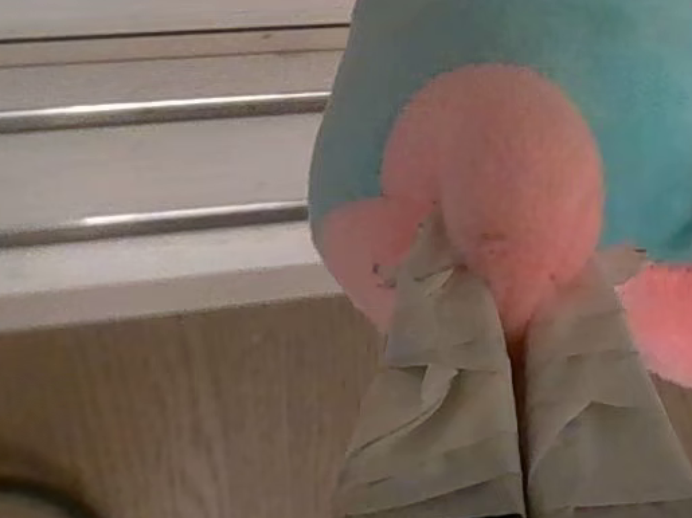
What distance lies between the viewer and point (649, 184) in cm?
14.8

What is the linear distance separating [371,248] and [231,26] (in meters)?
0.199

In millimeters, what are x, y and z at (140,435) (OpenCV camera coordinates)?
(-90, 78, 391)

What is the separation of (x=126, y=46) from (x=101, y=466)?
18.4cm

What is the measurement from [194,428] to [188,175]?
0.127 m

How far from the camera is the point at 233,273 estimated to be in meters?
0.334

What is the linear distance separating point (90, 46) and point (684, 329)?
0.242m

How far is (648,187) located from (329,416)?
27.8 centimetres

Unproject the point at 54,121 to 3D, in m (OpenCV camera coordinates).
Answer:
(-0.104, -0.049, 0.320)

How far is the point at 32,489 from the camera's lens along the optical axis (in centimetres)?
38.4

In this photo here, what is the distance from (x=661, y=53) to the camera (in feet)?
0.501

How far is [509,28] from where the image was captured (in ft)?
0.484

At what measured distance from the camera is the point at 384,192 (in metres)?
0.146

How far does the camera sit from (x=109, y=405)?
15.33 inches

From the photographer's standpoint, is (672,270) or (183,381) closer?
(672,270)

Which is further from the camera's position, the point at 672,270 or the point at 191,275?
the point at 191,275

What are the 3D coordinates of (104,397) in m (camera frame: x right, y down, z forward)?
(-0.105, 0.061, 0.389)

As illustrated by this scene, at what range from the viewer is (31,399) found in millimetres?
385

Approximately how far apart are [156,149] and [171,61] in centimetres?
3.3

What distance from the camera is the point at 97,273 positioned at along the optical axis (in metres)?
0.326
